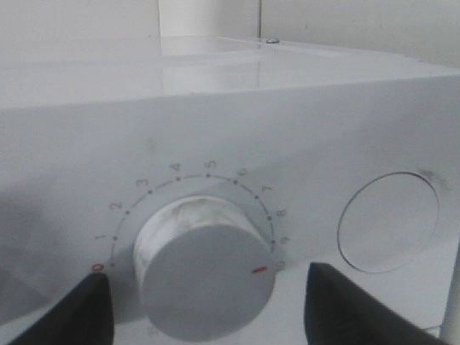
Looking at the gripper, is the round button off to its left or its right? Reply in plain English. In the photo, the round button is found to the right of the gripper.
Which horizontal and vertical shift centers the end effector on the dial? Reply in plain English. The end effector points straight at the dial after shifting 0.1 cm to the right and 1.3 cm up.
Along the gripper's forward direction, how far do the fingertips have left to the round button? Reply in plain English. Depth-wise, along the approach, the round button lies in front of the fingers by 1.9 cm.
